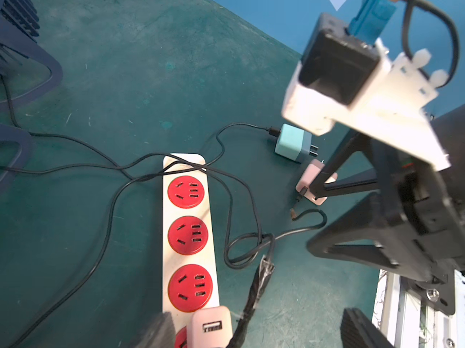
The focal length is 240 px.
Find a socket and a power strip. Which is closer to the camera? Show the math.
Socket: pixel (187, 235), depth ~ 22.5 cm
Power strip: pixel (189, 288), depth ~ 20.2 cm
Comparison: 20.2 < 22.5
Closer to the camera: power strip
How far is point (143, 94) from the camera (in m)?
0.324
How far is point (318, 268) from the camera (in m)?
0.277
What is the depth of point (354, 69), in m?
0.104
